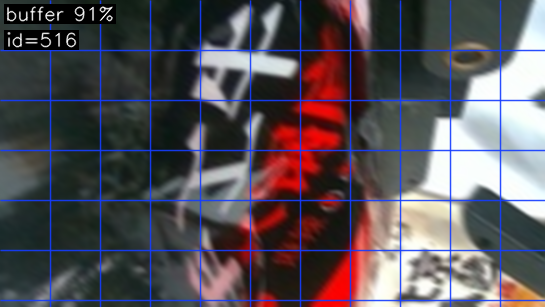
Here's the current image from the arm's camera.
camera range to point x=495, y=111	7.9 in.
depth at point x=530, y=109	8.0 in.
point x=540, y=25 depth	7.4 in.
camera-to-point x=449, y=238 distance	8.2 in.
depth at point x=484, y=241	6.2 in.
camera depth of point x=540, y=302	8.7 in.
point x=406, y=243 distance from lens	8.2 in.
